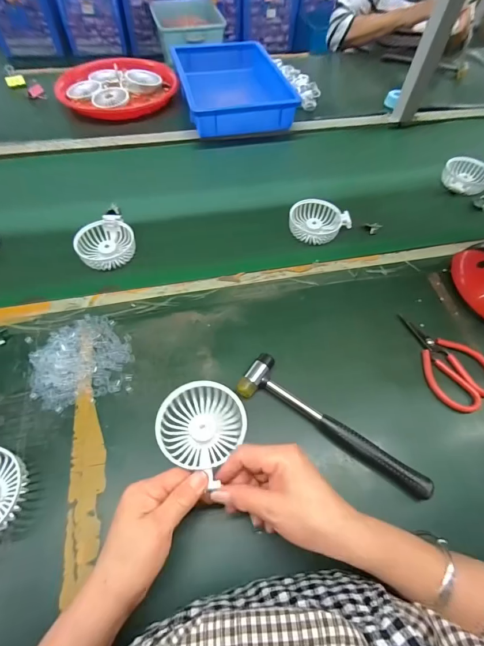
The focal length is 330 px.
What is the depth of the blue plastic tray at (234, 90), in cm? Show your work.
Opposite edges: (181, 91), (296, 91)
Actual size parallel to the image plane ≈ 28.7 cm
Apparent size = 296 - 181 = 115 px
Depth = focal length × actual size / apparent size = 330 × 28.7 / 115 = 82.4 cm
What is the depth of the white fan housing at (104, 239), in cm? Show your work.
Opposite edges: (72, 243), (136, 243)
Actual size parallel to the image plane ≈ 10.5 cm
Apparent size = 136 - 72 = 64 px
Depth = focal length × actual size / apparent size = 330 × 10.5 / 64 = 54.1 cm
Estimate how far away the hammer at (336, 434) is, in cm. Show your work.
Opposite edges: (243, 375), (434, 485)
Actual size parallel to the image plane ≈ 26.8 cm
Apparent size = √((434 - 243)² + (485 - 375)²) = 220 px
Depth = focal length × actual size / apparent size = 330 × 26.8 / 220 = 40.2 cm
